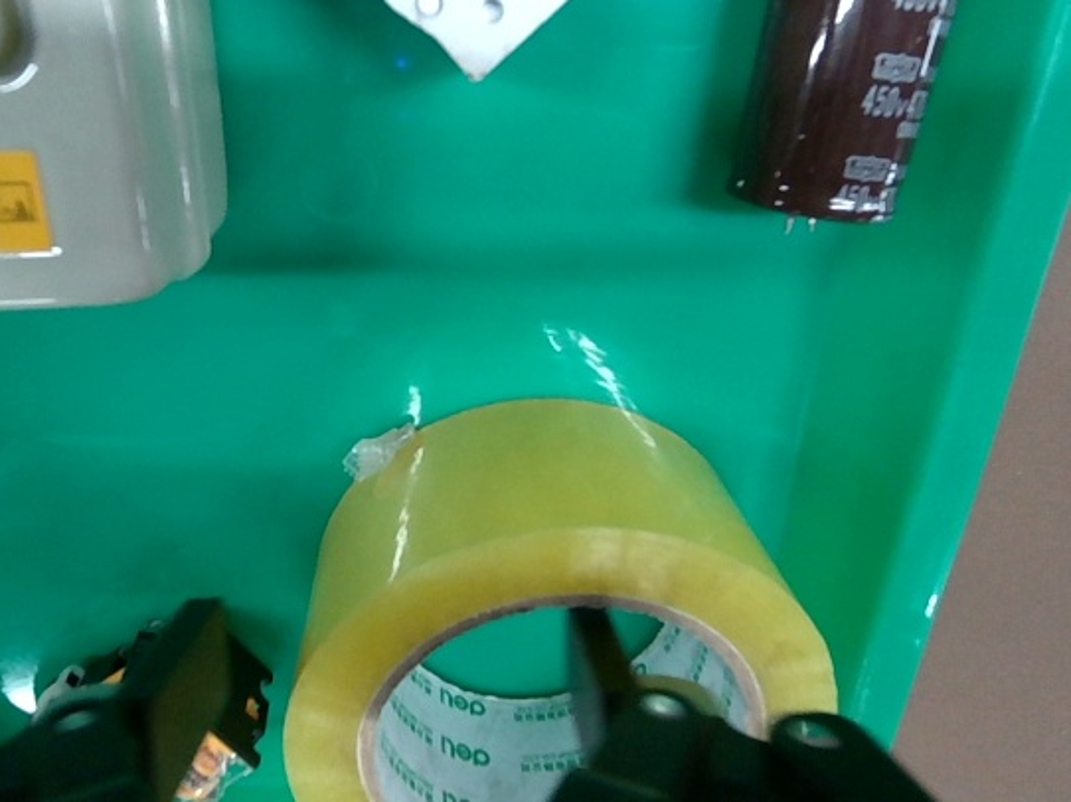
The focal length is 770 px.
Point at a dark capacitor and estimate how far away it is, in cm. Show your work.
Location: (852, 52)
Edge pixels: (764, 32), (936, 70)
Span in pixels = √((936 - 764)² + (70 - 32)²) = 176 px
Actual span ≈ 2.8 cm
Depth = focal length · actual span / span in pixels = 770 · 2.8 / 176 = 12.2 cm
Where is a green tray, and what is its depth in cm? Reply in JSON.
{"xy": [402, 249], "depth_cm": 16.0}
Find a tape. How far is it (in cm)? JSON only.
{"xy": [536, 516], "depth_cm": 14.0}
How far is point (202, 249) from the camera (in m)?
0.125
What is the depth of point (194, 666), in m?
0.142
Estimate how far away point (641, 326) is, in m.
0.169
